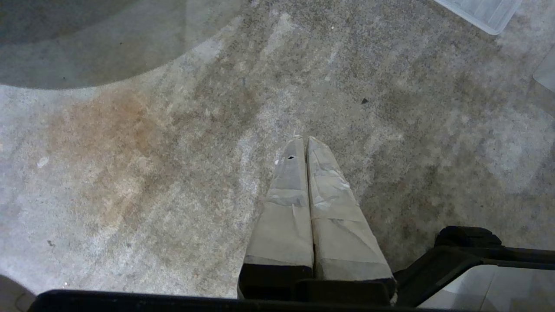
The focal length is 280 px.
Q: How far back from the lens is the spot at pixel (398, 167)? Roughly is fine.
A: ~58 cm.
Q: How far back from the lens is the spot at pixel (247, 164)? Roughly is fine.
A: ~58 cm.
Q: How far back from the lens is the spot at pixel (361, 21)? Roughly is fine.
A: ~58 cm.
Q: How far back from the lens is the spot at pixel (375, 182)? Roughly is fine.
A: ~58 cm.
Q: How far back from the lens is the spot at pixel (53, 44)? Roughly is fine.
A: ~60 cm.
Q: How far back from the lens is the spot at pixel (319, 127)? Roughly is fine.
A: ~58 cm.
